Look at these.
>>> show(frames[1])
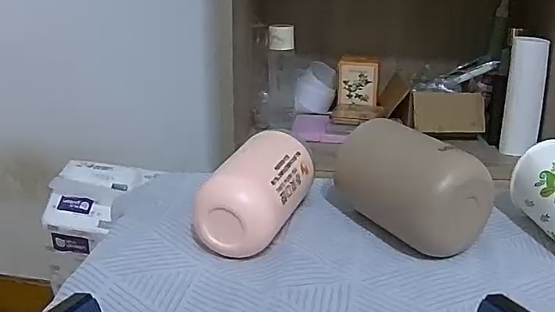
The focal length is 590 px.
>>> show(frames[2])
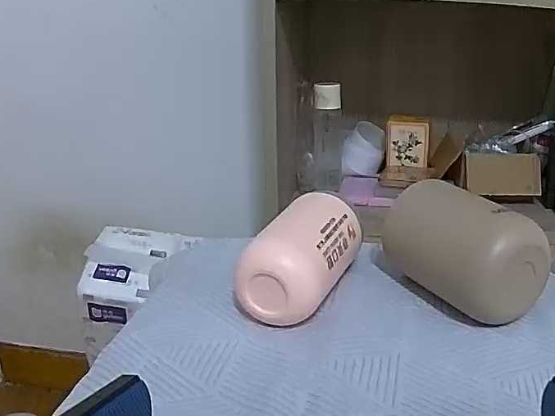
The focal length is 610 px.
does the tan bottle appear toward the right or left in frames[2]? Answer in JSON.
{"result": "right"}
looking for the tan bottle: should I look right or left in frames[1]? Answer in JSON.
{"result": "right"}
